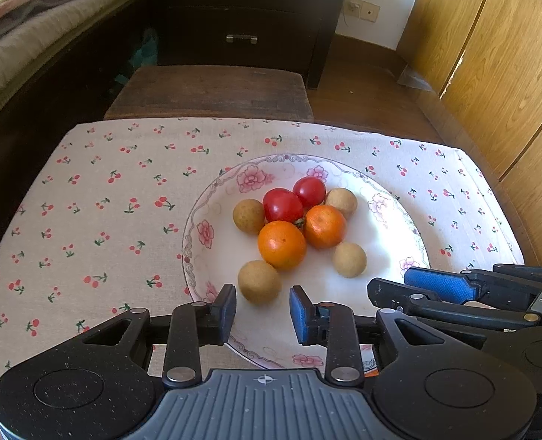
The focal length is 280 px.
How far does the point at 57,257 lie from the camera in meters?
0.182

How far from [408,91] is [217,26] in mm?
858

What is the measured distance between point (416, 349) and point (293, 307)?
7.1 cm

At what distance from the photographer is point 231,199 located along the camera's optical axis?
0.223 metres

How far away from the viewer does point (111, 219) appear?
0.215 m

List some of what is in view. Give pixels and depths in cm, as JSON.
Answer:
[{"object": "cherry-print cloth", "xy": [98, 199], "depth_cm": 22.5}, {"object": "plate", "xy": [191, 236], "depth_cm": 18.4}]

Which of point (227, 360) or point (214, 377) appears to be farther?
point (227, 360)

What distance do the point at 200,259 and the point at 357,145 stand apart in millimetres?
236

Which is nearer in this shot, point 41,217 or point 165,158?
point 41,217

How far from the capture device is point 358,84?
39.21 inches

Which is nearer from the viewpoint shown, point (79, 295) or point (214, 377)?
point (214, 377)

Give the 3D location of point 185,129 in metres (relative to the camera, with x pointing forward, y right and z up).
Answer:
(0.297, -0.097, 0.104)

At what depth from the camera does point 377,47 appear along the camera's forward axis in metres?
1.071

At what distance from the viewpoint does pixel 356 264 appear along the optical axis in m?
0.197

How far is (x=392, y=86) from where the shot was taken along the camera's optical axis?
3.498 feet

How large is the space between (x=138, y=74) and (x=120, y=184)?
0.825ft

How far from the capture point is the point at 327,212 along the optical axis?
0.686ft

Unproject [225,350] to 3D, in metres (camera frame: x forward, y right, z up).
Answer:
(0.171, -0.030, -0.088)
